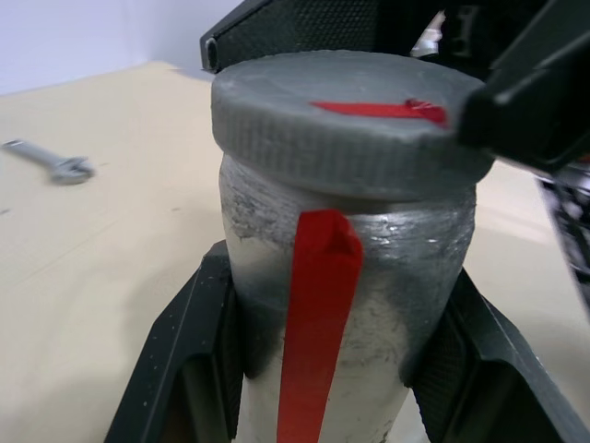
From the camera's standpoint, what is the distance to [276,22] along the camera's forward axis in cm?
7.0

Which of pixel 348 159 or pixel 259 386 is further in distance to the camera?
pixel 259 386

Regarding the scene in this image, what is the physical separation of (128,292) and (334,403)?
20.0cm

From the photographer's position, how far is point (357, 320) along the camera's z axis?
2.25 inches

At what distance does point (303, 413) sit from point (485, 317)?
0.122 ft

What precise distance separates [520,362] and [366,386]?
0.025m

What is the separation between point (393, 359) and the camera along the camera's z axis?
64mm

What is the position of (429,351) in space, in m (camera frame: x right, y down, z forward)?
(0.026, 0.025, 0.069)

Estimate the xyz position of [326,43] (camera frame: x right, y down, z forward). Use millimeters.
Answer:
(7, -39, 78)

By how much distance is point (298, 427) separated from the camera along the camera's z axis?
0.070 meters

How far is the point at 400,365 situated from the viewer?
0.215ft

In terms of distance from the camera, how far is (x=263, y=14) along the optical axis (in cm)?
6.9

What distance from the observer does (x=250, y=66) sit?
0.205 feet

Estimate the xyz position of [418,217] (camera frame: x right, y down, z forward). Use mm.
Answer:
(18, -1, 53)

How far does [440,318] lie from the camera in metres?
0.065

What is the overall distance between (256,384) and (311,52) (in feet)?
0.214

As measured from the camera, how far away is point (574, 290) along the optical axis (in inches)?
12.05
